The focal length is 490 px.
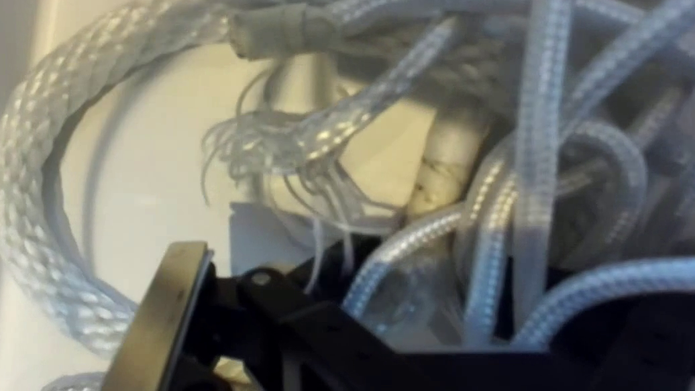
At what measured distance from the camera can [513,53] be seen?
0.443 feet

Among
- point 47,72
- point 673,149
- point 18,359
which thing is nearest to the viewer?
point 673,149

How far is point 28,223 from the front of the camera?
0.556ft

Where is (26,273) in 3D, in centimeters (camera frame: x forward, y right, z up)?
(17.0, -11.4, -2.8)

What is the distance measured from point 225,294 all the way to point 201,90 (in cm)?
7.3

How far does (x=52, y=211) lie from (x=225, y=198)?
0.067 m

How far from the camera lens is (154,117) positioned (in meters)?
0.165

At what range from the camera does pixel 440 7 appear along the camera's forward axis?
0.426 ft

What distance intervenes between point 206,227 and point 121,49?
0.064 m

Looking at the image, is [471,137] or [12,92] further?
[12,92]

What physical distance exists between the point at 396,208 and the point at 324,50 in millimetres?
54

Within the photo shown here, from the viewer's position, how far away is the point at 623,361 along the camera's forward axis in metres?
0.084

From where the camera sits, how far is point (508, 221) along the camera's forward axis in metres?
0.127

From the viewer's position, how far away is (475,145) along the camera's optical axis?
0.143 meters

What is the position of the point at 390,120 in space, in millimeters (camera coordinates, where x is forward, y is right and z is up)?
(152, 13, 23)

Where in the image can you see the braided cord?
(536, 147)

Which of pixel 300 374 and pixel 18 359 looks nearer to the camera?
pixel 300 374

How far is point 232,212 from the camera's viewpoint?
167 mm
